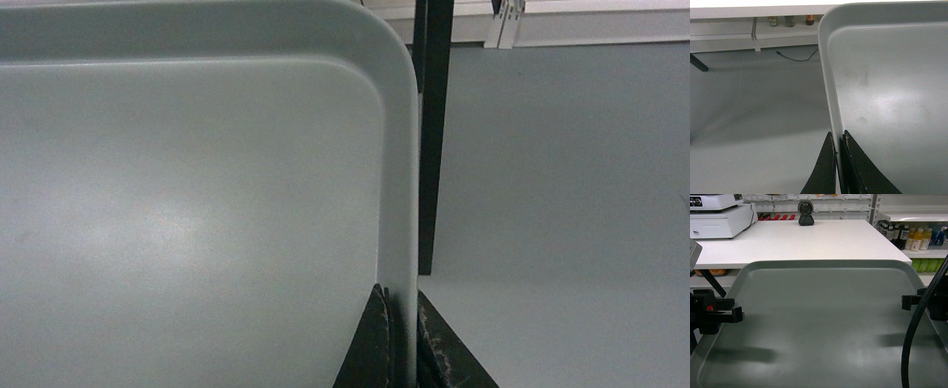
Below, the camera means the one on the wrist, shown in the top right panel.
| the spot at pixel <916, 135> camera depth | 107 mm |
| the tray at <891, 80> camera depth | 123 mm |
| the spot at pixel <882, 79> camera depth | 123 mm |
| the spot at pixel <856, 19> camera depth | 145 mm |
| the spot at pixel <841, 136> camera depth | 94 mm |
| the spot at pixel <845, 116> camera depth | 107 mm |
